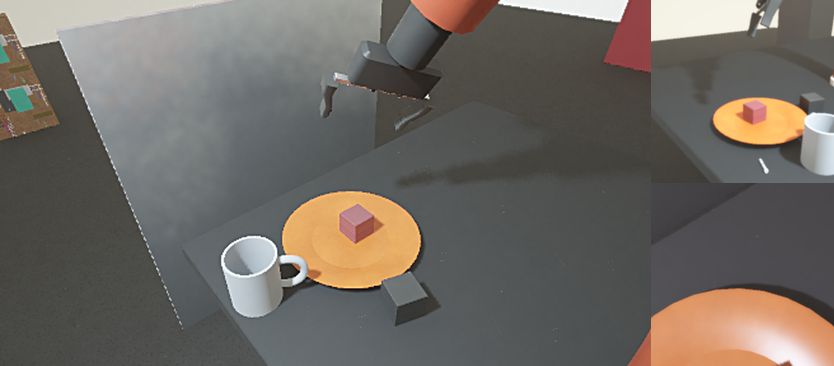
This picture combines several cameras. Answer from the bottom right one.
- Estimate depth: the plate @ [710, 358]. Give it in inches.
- 13.9 inches
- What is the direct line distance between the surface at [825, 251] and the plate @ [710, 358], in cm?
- 11.8 centimeters
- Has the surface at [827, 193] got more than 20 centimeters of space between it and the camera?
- yep
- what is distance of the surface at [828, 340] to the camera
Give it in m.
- 0.333 meters
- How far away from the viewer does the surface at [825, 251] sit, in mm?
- 367 millimeters
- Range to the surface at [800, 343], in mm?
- 339 millimeters
